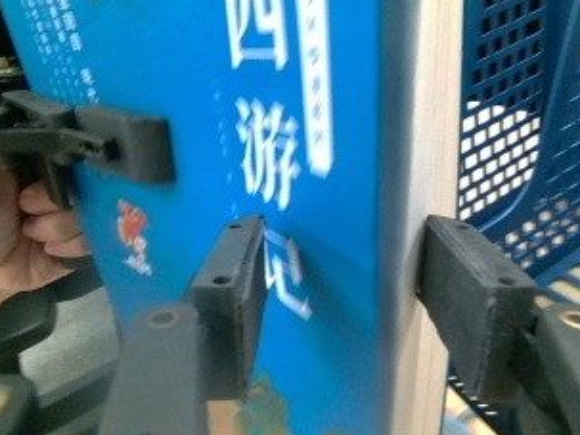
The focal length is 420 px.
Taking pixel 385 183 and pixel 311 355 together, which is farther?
pixel 311 355

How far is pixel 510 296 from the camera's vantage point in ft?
0.221

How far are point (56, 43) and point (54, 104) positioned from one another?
2.4 cm

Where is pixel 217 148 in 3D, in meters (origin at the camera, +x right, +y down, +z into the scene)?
(-0.022, -0.021, 0.126)

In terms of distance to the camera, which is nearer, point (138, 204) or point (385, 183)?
point (385, 183)

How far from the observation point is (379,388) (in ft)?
0.312

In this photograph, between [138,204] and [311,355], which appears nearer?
[311,355]

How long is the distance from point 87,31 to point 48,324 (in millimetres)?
345

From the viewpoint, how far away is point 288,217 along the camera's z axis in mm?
114

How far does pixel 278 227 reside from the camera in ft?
0.388

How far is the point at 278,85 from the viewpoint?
0.331 ft

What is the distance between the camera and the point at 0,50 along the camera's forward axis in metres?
0.194

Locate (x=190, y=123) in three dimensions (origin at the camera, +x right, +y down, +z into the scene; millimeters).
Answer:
(-31, -29, 130)

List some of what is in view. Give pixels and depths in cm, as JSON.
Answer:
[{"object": "book", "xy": [324, 173], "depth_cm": 10.0}]

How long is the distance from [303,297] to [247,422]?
88mm

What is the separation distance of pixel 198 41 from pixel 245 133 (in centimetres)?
2.8

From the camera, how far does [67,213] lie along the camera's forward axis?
22.5 centimetres

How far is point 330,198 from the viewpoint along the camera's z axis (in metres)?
0.101
